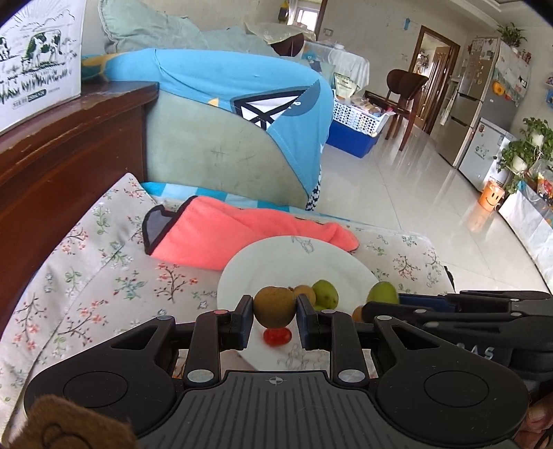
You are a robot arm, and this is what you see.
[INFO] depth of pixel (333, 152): 167.1 cm
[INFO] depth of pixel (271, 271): 30.7 cm
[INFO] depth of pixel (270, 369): 21.1 cm
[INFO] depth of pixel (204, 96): 35.1 cm
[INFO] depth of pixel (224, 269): 28.0 cm
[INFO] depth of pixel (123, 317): 22.4 cm
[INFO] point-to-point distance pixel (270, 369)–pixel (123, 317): 15.6 cm
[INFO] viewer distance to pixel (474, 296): 14.8 cm
